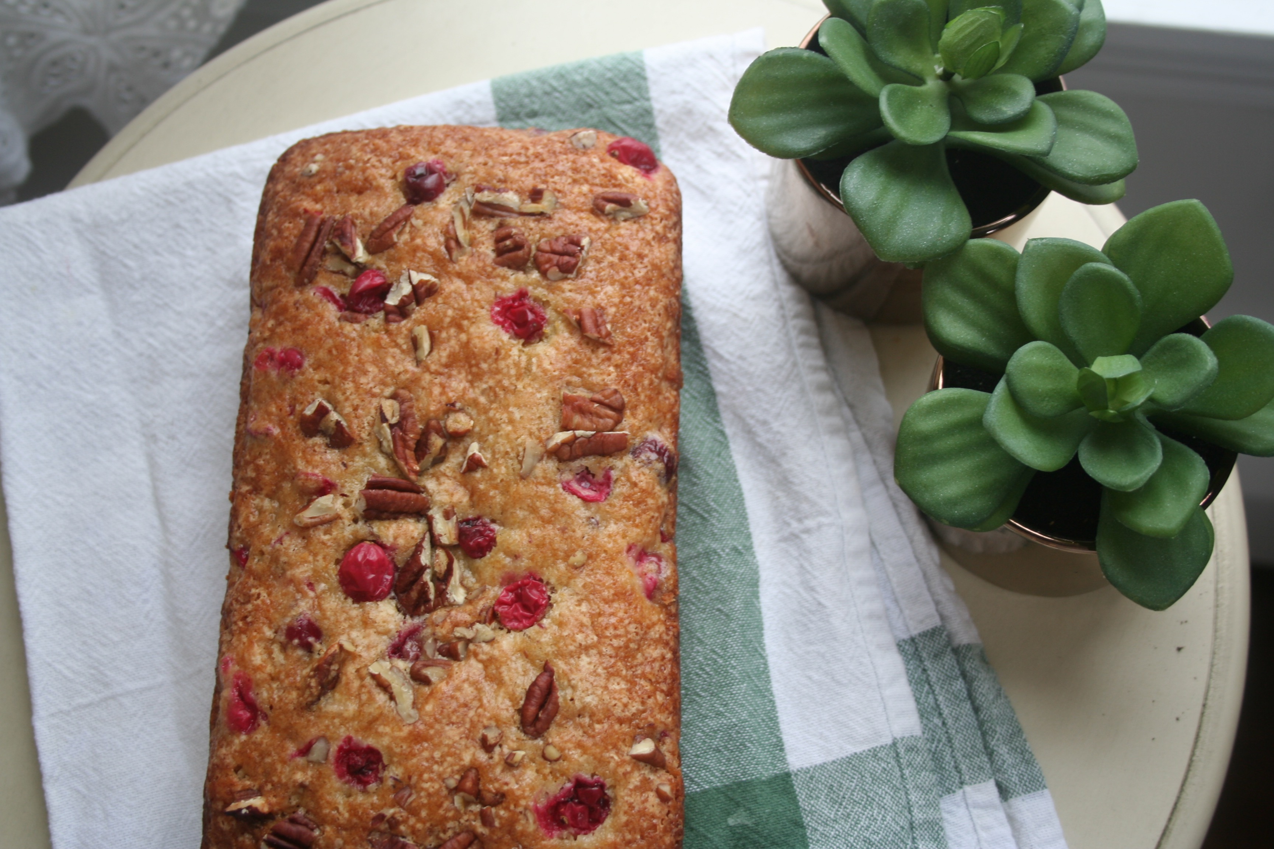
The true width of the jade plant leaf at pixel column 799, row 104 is 28 millimetres.
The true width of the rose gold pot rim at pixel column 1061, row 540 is 77 millimetres.
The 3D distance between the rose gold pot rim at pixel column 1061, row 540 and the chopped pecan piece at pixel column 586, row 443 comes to 122 millimetres.
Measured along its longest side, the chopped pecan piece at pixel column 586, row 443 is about 21 millimetres.
